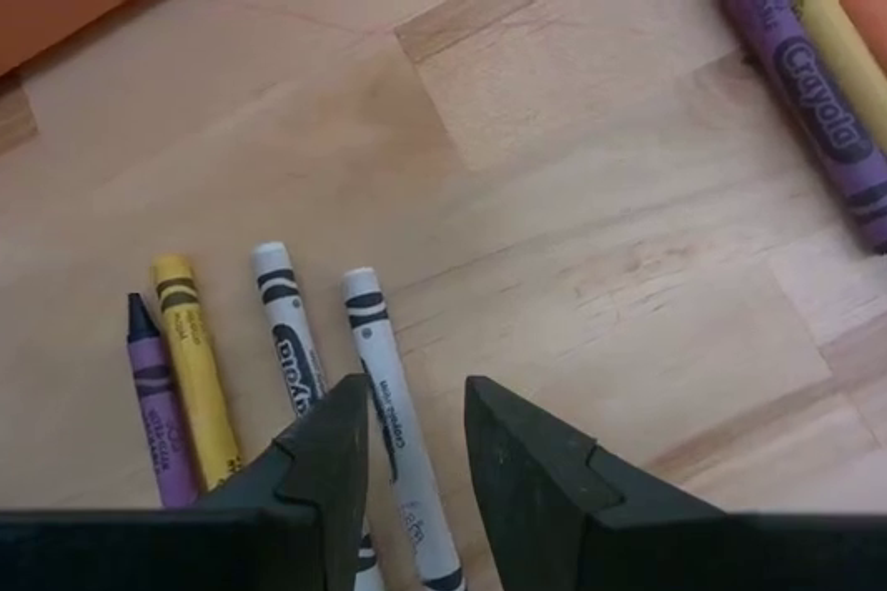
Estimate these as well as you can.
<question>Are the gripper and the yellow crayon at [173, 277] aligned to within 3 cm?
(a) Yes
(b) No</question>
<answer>(b)</answer>
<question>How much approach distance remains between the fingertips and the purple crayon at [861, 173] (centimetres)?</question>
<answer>1.5 cm</answer>
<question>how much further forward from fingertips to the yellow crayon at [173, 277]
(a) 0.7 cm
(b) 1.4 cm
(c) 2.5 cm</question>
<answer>(c)</answer>
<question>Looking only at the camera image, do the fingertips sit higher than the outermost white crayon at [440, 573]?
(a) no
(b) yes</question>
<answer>(b)</answer>
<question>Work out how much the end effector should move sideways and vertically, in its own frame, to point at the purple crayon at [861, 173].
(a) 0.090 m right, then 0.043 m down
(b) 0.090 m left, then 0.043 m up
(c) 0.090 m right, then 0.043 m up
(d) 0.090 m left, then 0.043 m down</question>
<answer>(c)</answer>
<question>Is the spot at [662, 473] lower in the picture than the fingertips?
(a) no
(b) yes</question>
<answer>(b)</answer>
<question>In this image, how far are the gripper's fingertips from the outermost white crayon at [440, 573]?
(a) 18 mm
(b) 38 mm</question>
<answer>(b)</answer>
